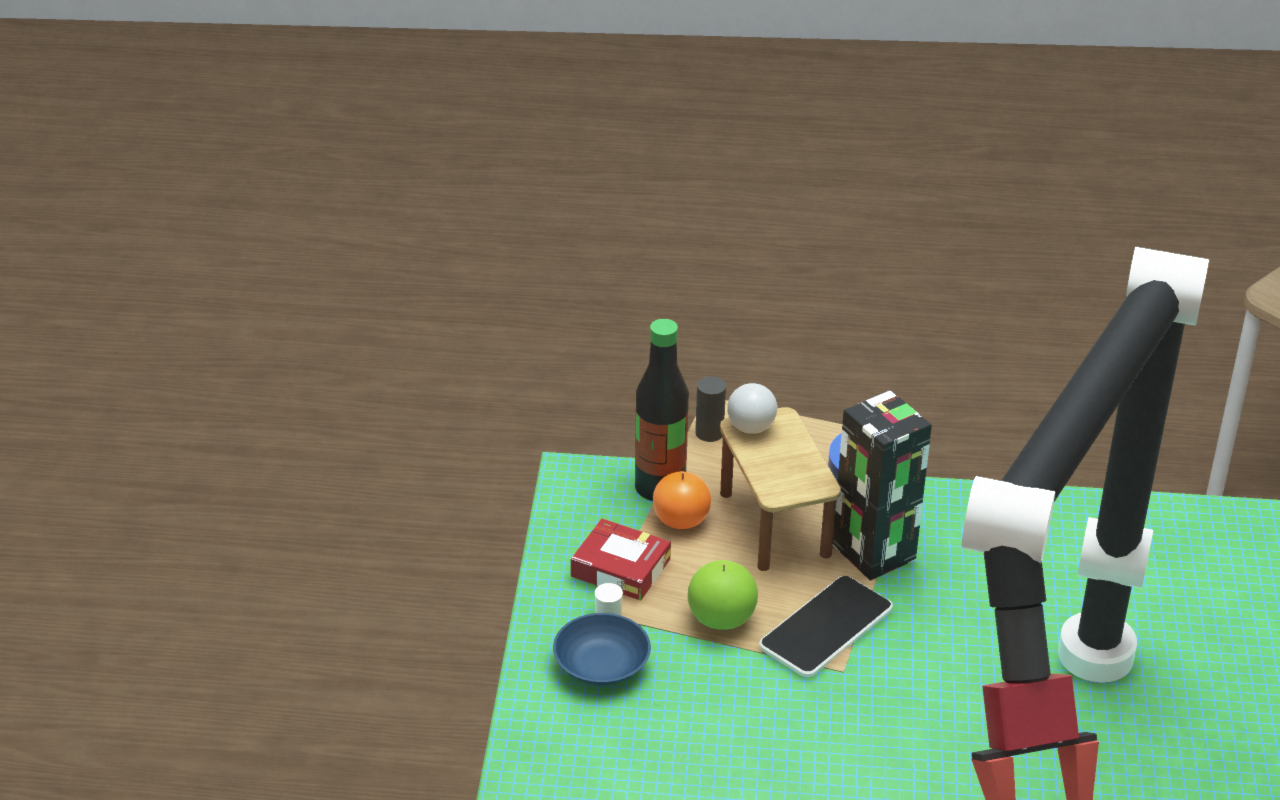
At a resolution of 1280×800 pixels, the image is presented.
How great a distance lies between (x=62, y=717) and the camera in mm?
3640

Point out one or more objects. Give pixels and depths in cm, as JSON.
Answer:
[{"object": "cylinder", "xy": [608, 599], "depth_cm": 247.6}, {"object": "ball", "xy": [752, 408], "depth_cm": 255.0}]

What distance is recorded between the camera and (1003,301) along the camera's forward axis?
4560 mm

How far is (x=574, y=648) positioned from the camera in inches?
96.49

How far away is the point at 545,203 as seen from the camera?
481.8 centimetres

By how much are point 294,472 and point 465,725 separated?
0.71m

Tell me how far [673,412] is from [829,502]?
20.4cm

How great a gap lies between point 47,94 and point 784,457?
10.109 feet

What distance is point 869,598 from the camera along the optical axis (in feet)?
8.24

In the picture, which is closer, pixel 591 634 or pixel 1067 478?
pixel 1067 478

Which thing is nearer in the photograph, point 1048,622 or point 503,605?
point 1048,622

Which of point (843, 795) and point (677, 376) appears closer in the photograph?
point (843, 795)

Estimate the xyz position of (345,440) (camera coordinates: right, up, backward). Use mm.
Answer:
(-541, -74, -4193)

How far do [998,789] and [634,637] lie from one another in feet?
2.15

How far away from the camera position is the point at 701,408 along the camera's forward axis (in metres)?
2.71

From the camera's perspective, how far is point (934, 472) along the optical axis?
13.588 ft

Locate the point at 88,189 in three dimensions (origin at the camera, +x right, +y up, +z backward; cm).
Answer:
(-117.0, 44.6, -483.9)

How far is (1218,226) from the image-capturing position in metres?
4.78
